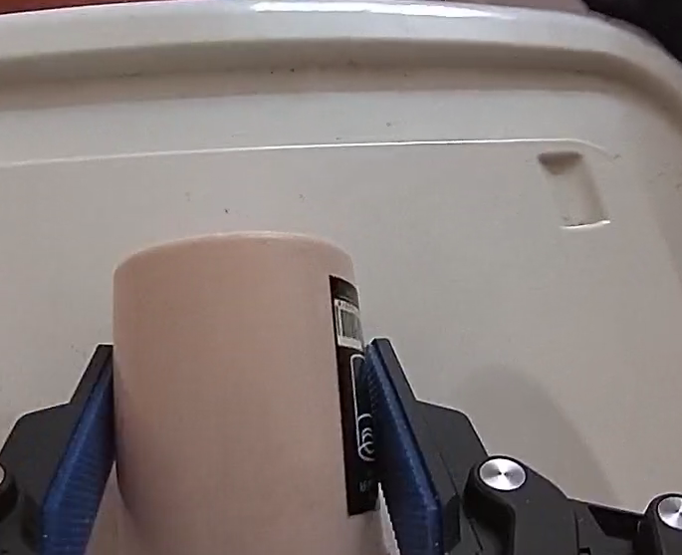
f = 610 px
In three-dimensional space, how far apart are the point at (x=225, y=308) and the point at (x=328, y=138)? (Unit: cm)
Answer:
Around 9.2 centimeters, point to point.
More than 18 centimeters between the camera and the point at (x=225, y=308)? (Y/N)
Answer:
N
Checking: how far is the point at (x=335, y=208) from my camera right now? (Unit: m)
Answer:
It's roughly 0.165 meters from the lens.
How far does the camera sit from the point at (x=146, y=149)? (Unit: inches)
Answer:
6.4 inches or so.
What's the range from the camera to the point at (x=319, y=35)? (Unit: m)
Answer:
0.184 meters.
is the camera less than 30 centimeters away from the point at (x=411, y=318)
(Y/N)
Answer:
Y
